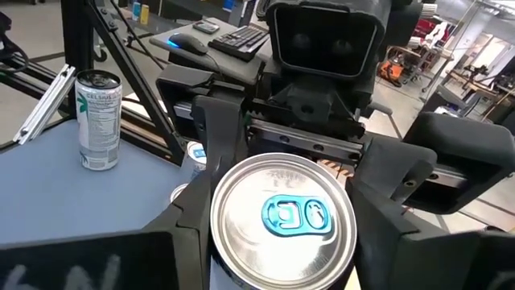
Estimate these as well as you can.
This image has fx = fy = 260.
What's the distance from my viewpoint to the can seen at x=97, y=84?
35.3cm

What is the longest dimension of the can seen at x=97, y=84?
16.0cm

